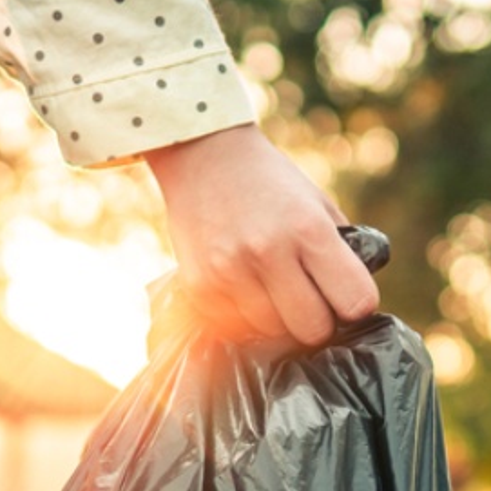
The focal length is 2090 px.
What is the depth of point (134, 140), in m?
1.027
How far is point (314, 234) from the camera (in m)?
1.036
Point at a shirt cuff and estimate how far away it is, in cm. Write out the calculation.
Pixel: (145, 109)
Endpoints: (49, 125), (243, 87)
Apparent size = sqrt((243 - 49)^2 + (125 - 87)^2) = 198 px
Real size ≈ 9.7 cm
Distance = focal length * real size / apparent size = 2090 * 9.7 / 198 = 102.4 cm
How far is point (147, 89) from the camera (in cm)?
102.3
